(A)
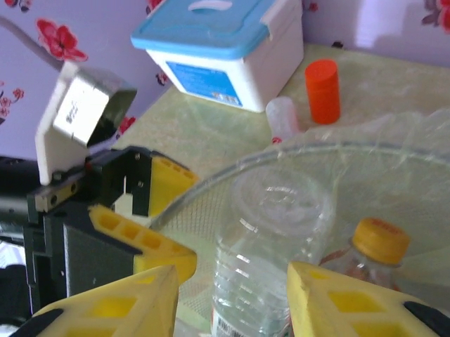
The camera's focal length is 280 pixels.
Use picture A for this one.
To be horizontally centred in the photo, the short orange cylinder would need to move left.
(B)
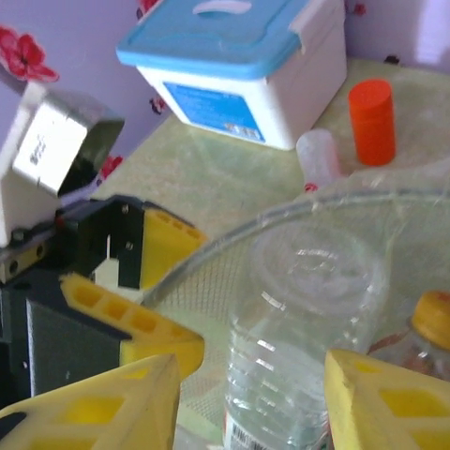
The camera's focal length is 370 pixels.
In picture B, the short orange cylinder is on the right.
